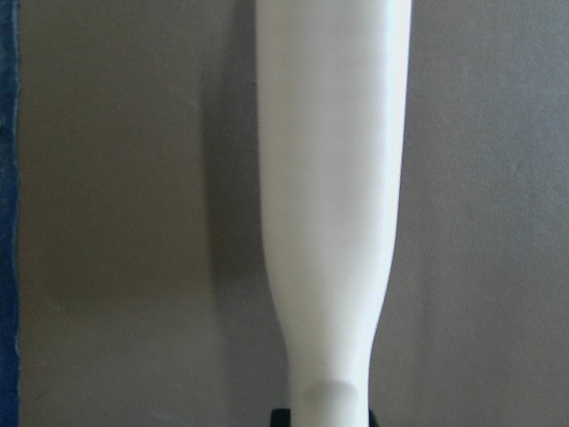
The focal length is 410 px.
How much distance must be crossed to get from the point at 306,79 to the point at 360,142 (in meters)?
0.022

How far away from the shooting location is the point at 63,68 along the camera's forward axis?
17.4 centimetres

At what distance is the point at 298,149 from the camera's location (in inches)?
4.32

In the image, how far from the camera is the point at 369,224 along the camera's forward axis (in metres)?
0.111

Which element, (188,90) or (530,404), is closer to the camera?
(188,90)

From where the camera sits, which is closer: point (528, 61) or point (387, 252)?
point (387, 252)

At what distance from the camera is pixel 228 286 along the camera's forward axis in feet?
0.609

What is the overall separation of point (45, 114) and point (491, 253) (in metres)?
0.206

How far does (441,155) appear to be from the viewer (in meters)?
0.183

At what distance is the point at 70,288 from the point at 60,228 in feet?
0.090

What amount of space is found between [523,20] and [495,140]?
52 millimetres

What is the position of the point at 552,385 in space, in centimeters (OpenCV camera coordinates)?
(12.8, 8.3, 19.6)

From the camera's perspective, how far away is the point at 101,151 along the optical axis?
0.178m

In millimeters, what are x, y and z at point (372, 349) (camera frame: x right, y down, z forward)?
(41, 64, 191)

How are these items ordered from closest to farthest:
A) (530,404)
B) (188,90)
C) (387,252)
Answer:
(387,252) → (188,90) → (530,404)

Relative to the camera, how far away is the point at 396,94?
120 millimetres

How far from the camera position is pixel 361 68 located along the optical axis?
11.0 centimetres

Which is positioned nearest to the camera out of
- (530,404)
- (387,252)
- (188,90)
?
(387,252)

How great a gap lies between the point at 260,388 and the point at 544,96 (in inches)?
7.22

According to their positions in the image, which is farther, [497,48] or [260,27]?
[497,48]

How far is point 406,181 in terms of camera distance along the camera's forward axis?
7.22 inches

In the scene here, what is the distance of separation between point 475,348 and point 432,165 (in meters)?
0.088

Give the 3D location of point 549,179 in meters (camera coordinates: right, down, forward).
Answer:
(0.119, -0.015, 0.185)
